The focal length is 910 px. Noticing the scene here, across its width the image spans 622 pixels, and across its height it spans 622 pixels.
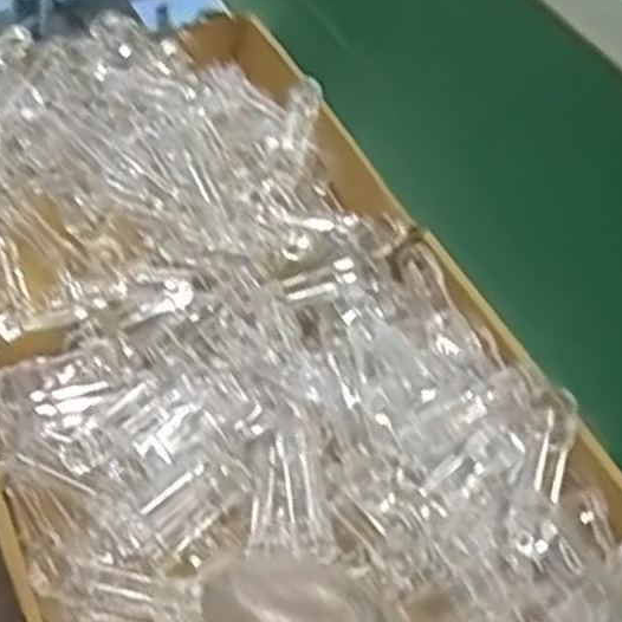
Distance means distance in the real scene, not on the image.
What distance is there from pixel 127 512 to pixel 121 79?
13.57 inches

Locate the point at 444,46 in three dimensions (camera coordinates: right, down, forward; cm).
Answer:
(12.4, -25.4, 93.0)

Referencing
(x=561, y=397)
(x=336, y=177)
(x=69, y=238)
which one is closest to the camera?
(x=561, y=397)

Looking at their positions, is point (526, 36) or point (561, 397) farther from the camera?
point (526, 36)

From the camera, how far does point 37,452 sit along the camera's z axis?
471 mm

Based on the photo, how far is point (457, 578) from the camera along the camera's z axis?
1.482 feet

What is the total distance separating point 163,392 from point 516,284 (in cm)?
58.4

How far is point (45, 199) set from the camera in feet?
2.07

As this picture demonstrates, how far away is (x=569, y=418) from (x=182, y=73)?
38.0 centimetres

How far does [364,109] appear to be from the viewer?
96.0 cm

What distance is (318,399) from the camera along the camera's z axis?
51.3cm

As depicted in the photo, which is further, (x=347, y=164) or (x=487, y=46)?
(x=487, y=46)

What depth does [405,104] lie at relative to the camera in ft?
3.13

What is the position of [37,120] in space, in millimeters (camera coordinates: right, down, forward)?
(-196, -137, 641)

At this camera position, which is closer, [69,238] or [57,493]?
[57,493]

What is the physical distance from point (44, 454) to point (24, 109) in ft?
0.89

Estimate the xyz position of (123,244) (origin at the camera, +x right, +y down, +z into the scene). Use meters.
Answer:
(-0.132, -0.047, 0.630)

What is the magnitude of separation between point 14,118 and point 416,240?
0.29m

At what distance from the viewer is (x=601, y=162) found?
3.070ft

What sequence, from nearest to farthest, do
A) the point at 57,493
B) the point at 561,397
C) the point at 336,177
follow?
the point at 57,493
the point at 561,397
the point at 336,177

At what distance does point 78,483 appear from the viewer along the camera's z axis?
472 millimetres

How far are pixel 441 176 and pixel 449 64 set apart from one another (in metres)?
0.11

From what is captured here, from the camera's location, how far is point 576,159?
3.087 feet
